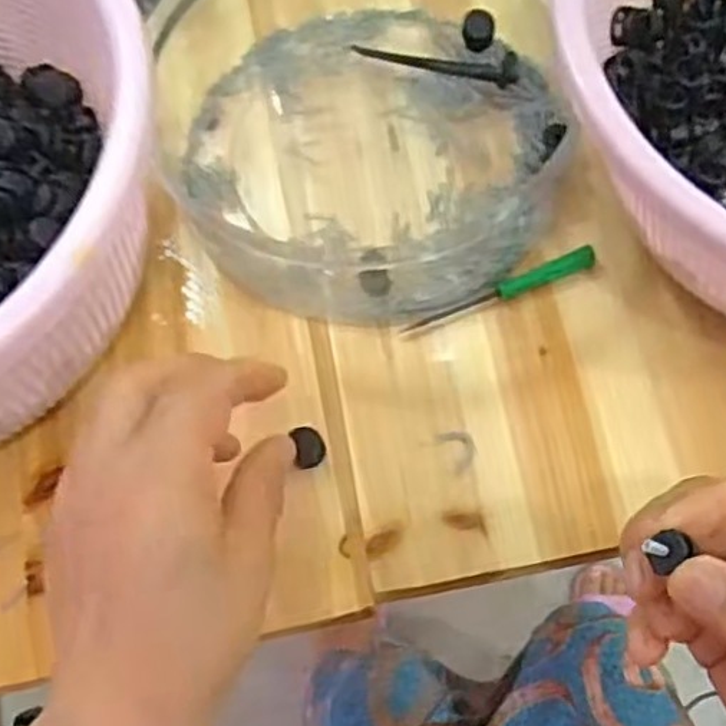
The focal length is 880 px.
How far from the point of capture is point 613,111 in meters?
0.335

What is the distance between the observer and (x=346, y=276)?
0.435 m

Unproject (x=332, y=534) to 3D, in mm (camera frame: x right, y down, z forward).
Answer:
(-12, 75, 380)

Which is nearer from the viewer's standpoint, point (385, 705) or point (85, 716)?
point (85, 716)

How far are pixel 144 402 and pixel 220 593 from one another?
0.233 feet

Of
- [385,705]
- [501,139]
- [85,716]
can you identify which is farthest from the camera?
[385,705]

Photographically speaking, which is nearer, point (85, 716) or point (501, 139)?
point (85, 716)

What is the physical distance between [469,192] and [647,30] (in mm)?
115

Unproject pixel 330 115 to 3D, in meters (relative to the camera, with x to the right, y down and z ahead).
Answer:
(-0.012, -0.121, 0.488)

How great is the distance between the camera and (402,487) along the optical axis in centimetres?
38.5

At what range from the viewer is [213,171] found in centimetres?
47.6

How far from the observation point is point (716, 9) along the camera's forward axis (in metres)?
0.459

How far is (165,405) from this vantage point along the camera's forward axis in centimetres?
31.0

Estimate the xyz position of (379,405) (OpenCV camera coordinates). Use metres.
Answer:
(0.009, 0.021, 0.406)

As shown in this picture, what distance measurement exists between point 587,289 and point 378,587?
0.173m

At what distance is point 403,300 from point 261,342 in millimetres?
69

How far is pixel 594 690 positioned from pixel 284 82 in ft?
1.381

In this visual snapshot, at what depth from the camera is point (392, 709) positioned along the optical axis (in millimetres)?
606

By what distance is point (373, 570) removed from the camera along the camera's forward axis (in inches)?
14.50

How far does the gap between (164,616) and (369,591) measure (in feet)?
0.375

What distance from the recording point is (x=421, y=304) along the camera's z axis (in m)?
0.416

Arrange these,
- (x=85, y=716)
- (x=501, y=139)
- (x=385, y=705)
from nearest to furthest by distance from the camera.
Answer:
(x=85, y=716), (x=501, y=139), (x=385, y=705)
